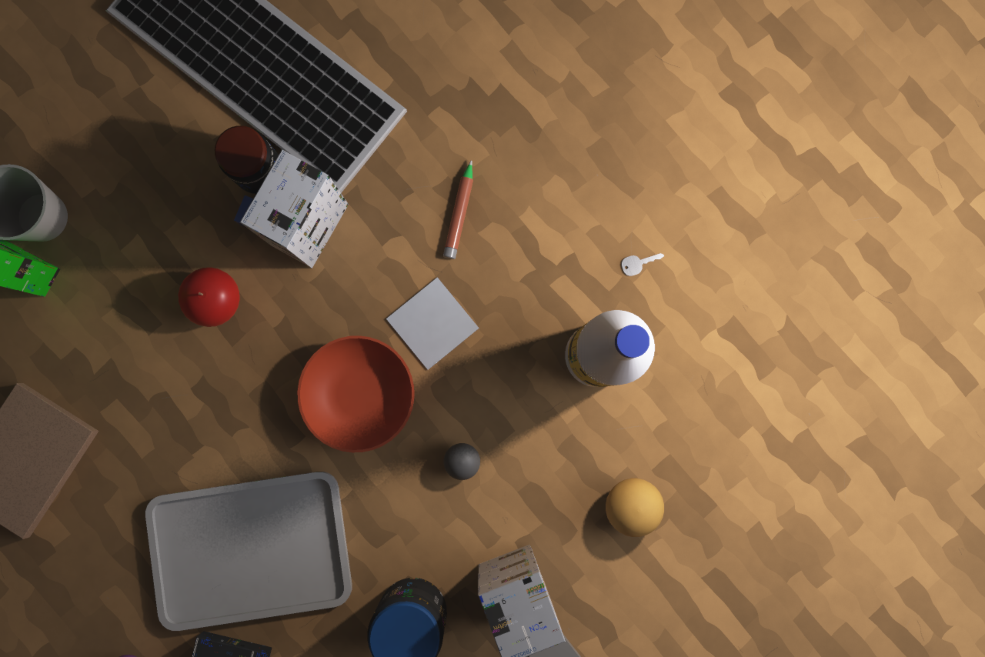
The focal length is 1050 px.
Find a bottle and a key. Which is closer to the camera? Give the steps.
Bottle: pixel (610, 350), depth ≈ 100.3 cm
Key: pixel (636, 264), depth ≈ 125.5 cm
Compare the depths: 100.3 < 125.5
Closer to the camera: bottle
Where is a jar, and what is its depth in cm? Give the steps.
Position in the image: (408, 621)
Edge pixels: (372, 617), (445, 617)
Apparent span = 445 - 372 = 73 px
Physical span ≈ 7.9 cm
Depth = focal length · physical span / apparent span = 1050 · 7.9 / 73 = 113.6 cm
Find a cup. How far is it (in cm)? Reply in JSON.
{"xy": [28, 207], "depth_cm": 125.2}
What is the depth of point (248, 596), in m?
1.224
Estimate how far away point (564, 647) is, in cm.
120.4
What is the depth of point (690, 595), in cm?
123.3
